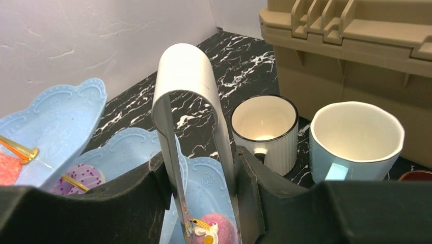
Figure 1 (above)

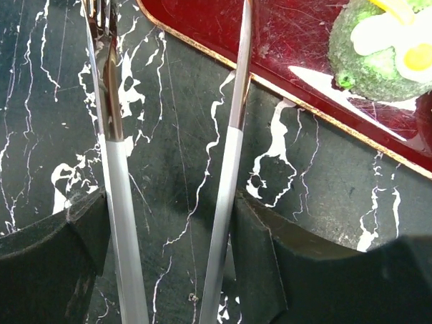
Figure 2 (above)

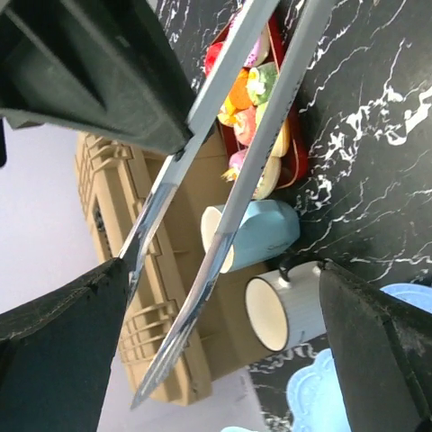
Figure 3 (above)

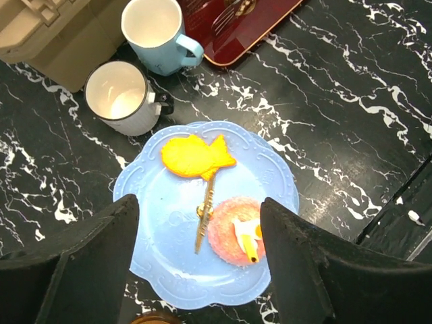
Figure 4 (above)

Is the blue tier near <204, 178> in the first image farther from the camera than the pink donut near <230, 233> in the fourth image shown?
Yep.

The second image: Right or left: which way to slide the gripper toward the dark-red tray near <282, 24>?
Right.

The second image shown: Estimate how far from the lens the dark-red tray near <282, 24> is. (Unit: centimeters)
16.1 centimeters.

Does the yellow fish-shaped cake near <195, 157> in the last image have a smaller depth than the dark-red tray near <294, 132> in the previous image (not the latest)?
Yep.

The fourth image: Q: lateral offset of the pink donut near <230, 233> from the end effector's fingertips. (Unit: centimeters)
Right by 2.4 centimeters.

